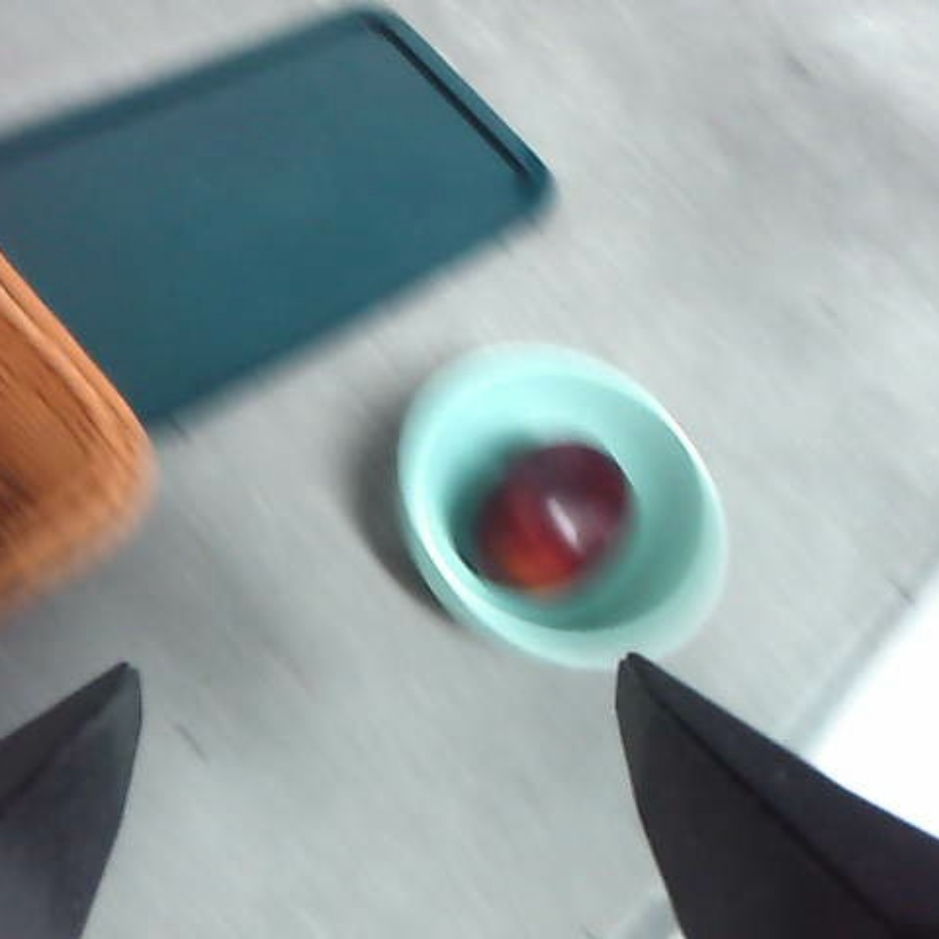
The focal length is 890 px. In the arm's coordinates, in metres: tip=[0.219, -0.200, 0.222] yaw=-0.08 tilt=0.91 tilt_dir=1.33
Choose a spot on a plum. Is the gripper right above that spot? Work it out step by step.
Plum: pixel (554, 513)
Spot straight below the gripper: (264, 866)
Offset right in the image ≈ 0.091 m
Offset up in the image ≈ 0.111 m
Image right, in the arm's axes = (cos(yaw), sin(yaw)) = (cos(-0.08), sin(-0.08)) = (0.997, -0.080)
Image up, in the arm's axes = (-sin(yaw), cos(yaw)) = (0.080, 0.997)
Move = offset right × image right + offset up × image up = 0.091 × (0.997, -0.080) + 0.111 × (0.080, 0.997) = (0.100, 0.103) m
Goal = tip + move = (0.219, -0.200) + (0.100, 0.103) = (0.319, -0.097) m
Length of the move = √(0.100² + 0.103²) = 0.144 m
Lined up (within 0.02 m)? 0.144 ≥ 0.02, so no
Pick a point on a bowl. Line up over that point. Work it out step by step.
Bowl: pixel (445, 447)
Spot straight below the gripper: (264, 866)
Offset right in the image ≈ 0.060 m
Offset up in the image ≈ 0.151 m
Image right, in the arm's axes = (cos(yaw), sin(yaw)) = (cos(-0.08), sin(-0.08)) = (0.997, -0.080)
Image up, in the arm's axes = (-sin(yaw), cos(yaw)) = (0.080, 0.997)
Move = offset right × image right + offset up × image up = 0.060 × (0.997, -0.080) + 0.151 × (0.080, 0.997) = (0.072, 0.146) m
Goal = tip + move = (0.219, -0.200) + (0.072, 0.146) = (0.291, -0.054) m
Length of the move = √(0.072² + 0.146²) = 0.163 m
Already lined up (within 0.02 m)? 0.163 ≥ 0.02, so no
